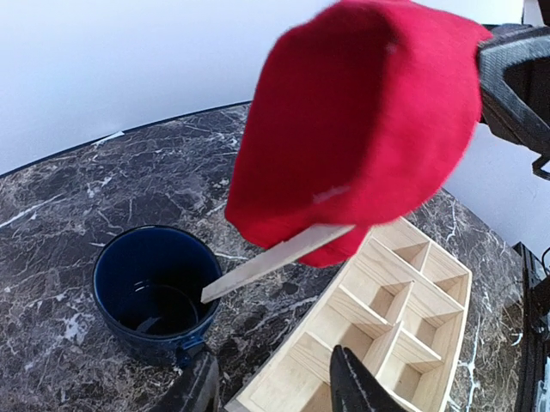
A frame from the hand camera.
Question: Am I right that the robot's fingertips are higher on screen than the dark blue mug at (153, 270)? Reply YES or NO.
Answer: NO

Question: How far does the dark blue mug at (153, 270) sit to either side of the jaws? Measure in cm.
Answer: left 9.9 cm

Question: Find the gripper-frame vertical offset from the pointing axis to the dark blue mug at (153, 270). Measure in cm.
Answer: down 5.9 cm

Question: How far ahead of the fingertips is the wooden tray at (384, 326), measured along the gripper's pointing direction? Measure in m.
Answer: 0.128 m

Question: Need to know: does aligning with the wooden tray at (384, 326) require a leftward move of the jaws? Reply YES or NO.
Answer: NO

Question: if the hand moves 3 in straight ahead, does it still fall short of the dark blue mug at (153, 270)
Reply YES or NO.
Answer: YES

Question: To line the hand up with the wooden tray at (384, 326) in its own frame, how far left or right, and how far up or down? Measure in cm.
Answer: right 11.3 cm; down 12.8 cm

